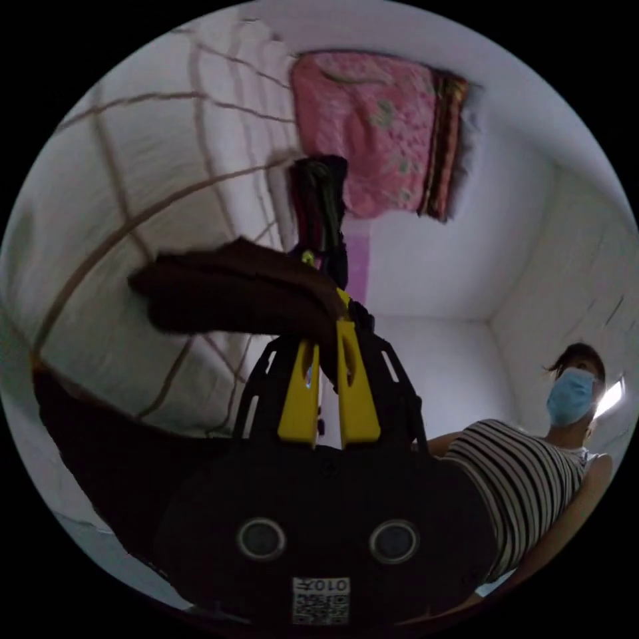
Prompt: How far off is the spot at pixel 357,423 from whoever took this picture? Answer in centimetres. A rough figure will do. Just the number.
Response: 7

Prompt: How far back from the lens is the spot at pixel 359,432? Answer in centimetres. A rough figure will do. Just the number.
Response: 6

